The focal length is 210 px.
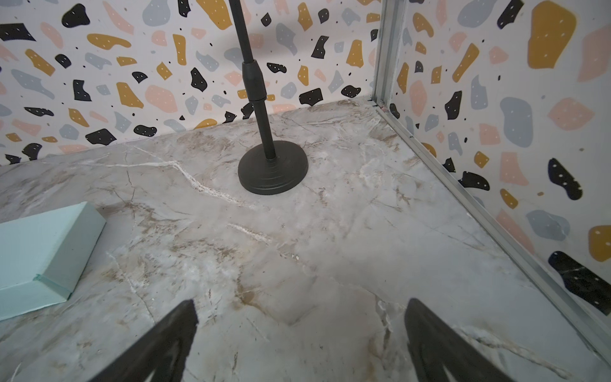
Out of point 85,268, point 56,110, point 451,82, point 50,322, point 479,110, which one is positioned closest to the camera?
point 50,322

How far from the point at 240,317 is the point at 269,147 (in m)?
0.21

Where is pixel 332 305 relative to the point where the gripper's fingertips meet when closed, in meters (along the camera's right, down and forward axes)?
(0.032, 0.055, 0.112)

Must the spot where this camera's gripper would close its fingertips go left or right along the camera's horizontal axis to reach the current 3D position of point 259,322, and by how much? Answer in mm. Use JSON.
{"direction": "left", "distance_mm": 38}

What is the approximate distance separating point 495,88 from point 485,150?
77mm

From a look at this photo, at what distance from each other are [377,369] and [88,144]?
0.69 m

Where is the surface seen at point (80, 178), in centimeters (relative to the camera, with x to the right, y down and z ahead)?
(-40.9, -1.8, 40.0)

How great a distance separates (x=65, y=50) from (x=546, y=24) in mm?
713

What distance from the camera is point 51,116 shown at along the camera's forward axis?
0.46 metres

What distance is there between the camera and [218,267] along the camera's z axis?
246mm

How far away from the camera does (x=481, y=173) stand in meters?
0.32

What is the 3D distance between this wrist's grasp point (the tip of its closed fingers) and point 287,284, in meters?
0.14

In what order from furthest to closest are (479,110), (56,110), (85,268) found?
(56,110)
(479,110)
(85,268)

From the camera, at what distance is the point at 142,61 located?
0.42 meters

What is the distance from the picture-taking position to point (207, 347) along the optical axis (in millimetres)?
194

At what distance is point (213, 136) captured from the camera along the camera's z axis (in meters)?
0.45

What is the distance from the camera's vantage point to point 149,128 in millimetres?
506

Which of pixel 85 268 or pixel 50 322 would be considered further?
pixel 85 268

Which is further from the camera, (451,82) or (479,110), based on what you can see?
(451,82)

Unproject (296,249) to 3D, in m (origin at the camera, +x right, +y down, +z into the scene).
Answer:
(-0.005, 0.067, 0.251)

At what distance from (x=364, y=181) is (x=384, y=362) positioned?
0.654ft

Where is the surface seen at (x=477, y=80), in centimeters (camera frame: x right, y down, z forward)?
(25.0, -14.2, 30.3)

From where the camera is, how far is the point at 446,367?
6.9cm

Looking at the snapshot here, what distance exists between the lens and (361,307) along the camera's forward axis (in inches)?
7.97

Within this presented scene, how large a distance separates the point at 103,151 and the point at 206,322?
1.505 ft

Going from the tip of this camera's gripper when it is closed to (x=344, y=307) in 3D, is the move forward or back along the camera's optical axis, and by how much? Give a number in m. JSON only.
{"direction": "forward", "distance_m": 0.110}
